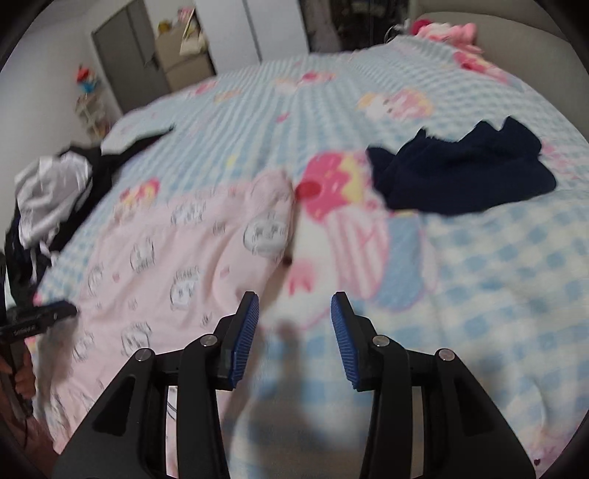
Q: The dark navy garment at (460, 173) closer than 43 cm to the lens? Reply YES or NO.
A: YES
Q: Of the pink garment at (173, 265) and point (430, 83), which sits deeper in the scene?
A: From the camera's viewpoint, the farther of the pink garment at (173, 265) and point (430, 83) is point (430, 83).
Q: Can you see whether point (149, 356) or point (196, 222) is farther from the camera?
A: Measured from the camera, the farther of point (149, 356) and point (196, 222) is point (196, 222).
